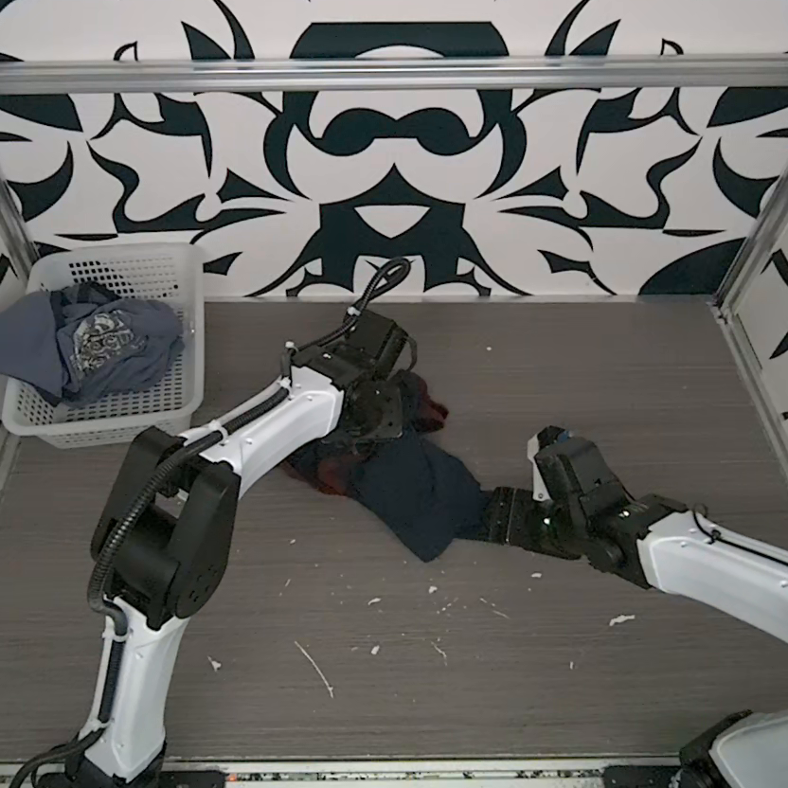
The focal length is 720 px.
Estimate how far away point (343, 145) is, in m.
1.05
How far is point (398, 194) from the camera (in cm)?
112.2
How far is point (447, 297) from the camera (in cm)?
128.1
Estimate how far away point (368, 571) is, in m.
0.93
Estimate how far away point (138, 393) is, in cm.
110.1
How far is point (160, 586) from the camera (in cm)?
54.2
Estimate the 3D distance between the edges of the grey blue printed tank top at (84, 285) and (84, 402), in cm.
23.0
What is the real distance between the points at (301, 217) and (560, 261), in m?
0.45
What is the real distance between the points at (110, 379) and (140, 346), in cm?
7.1
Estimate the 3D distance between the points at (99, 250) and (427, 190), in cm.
54.7
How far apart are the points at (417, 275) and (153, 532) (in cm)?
78.7
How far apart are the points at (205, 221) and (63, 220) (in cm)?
22.4
